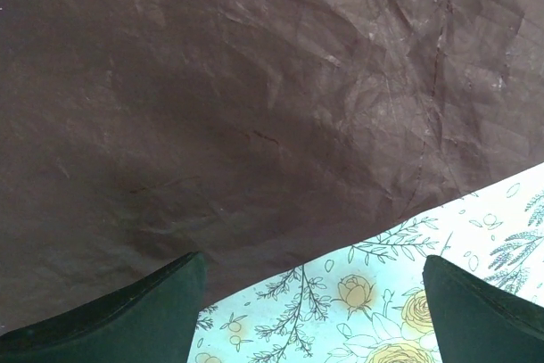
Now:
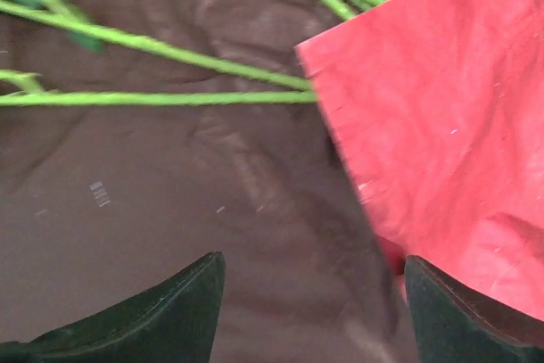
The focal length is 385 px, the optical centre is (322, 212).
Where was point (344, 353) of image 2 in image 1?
[327, 29]
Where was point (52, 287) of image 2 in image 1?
out of view
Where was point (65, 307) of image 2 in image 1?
out of view
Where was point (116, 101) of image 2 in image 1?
out of view
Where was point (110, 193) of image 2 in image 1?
out of view
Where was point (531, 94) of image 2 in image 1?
out of view
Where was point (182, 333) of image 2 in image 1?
on the gripper
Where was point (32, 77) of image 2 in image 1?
out of view
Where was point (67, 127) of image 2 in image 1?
out of view
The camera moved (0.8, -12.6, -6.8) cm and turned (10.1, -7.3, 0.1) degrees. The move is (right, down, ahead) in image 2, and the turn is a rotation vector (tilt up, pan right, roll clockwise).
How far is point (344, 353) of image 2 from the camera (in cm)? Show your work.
Match in image 1: (327, 29)
Lens distortion: small
With the camera's turn undone = (327, 29) rotated by (-10.1, 7.3, -0.1) degrees = (374, 105)
Parallax in y = 105 − 353 = -248 px
Pixels from centre = 105 − 212 = -107 px
Depth = (focal length × move down − pixels from centre × move ahead) / parallax = (385 × (-12.6) − (-107) × (-6.8)) / (-248) = (-4851 − 727.6) / (-248) = -5578.6 / (-248) = 22.5 cm
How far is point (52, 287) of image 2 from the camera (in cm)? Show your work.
Match in image 1: out of view, so can't triangulate
Estimated depth ≈ 24.3 cm
